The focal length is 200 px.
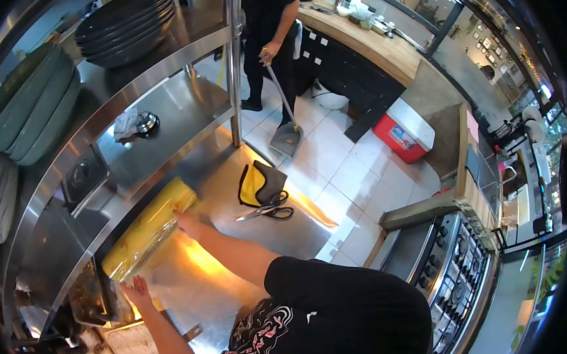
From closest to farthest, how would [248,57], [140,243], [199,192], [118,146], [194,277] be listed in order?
[118,146]
[140,243]
[194,277]
[199,192]
[248,57]

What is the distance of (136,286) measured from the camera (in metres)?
0.463

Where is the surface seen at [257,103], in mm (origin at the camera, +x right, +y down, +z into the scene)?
(-220, -632, 1645)

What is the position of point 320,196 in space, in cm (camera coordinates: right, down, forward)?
(30.3, 15.8, 160.2)

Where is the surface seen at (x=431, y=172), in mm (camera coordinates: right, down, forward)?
(1730, -57, 1863)

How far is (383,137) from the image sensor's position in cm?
180.7

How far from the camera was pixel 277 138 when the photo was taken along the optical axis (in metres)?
1.624

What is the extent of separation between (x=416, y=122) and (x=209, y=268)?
79.87 inches

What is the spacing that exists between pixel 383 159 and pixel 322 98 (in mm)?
855

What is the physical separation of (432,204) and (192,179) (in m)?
1.395

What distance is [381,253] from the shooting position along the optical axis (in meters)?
1.340

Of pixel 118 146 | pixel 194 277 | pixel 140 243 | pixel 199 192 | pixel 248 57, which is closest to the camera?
pixel 118 146

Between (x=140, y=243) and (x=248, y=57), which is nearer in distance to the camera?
(x=140, y=243)

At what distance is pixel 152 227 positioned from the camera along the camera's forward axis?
53.4 cm

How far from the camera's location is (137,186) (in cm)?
43.6

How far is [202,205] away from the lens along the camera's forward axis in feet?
2.251

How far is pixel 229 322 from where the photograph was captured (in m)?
0.538

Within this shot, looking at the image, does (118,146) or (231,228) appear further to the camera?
(231,228)

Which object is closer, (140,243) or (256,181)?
(140,243)

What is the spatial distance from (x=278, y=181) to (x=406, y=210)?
111.8 centimetres

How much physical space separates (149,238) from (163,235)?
55 millimetres

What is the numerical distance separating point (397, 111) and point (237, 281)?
1866 mm

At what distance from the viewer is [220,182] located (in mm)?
720
